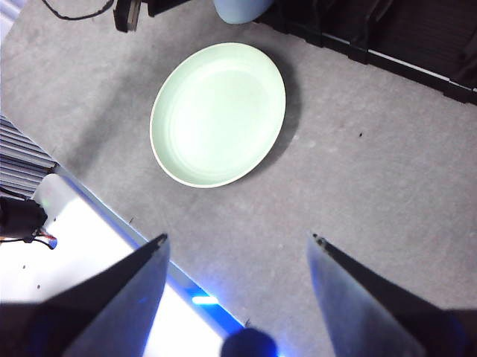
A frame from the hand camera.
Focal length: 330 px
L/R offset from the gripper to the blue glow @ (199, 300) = 0.055 meters left
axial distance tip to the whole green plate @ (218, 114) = 0.347 meters
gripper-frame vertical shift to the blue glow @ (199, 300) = 0.219 meters down
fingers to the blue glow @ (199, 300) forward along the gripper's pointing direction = 0.216 meters
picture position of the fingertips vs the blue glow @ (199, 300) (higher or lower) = higher
